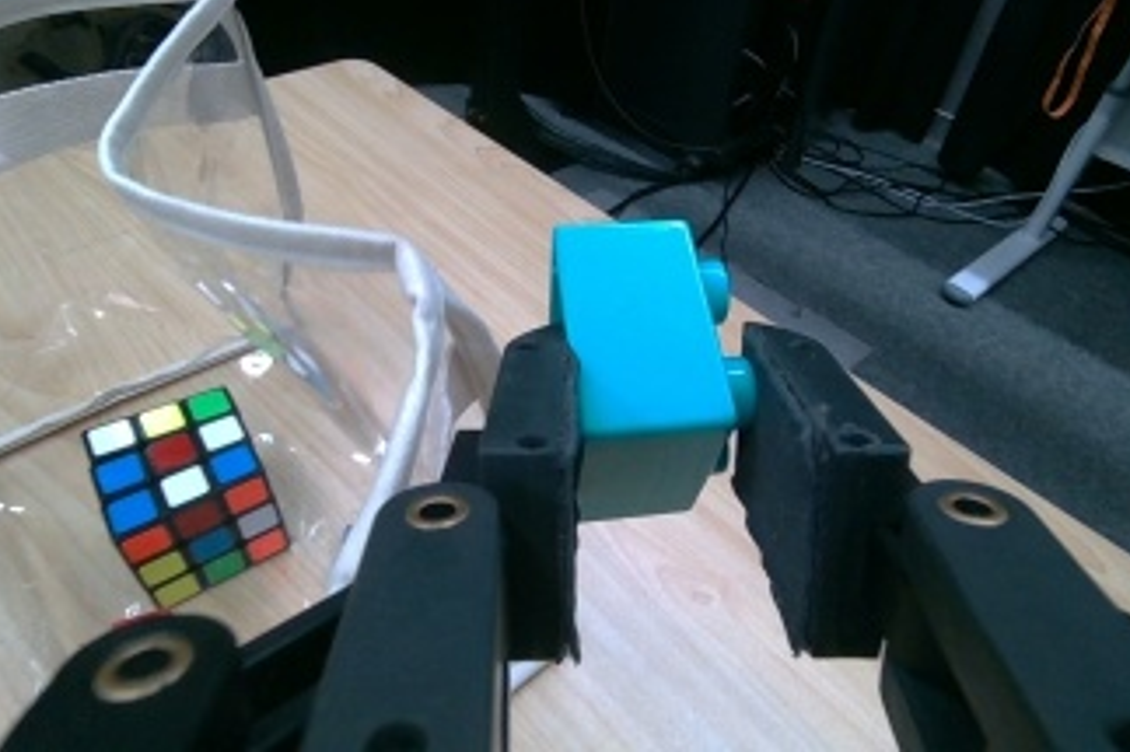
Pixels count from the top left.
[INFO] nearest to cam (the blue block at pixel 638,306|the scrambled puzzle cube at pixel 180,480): blue block
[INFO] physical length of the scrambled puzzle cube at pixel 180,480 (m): 0.074
